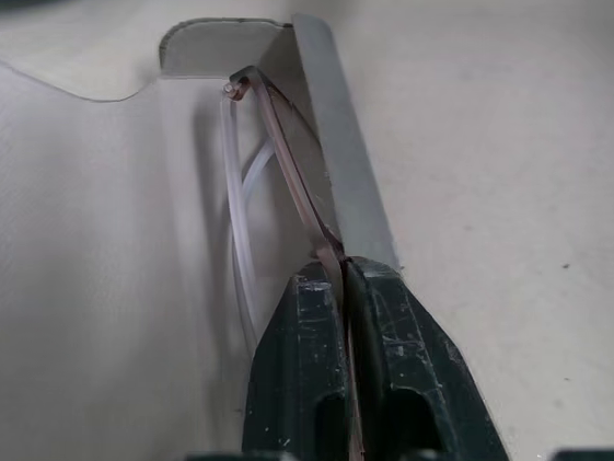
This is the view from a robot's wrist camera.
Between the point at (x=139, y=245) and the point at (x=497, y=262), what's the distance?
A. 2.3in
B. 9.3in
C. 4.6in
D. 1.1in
C. 4.6in
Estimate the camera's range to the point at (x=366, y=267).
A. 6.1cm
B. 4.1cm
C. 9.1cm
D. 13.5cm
C. 9.1cm
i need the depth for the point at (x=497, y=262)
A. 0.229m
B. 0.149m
B. 0.149m
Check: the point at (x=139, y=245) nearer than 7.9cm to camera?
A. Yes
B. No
B. No
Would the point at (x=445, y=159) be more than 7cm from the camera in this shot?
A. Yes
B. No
A. Yes
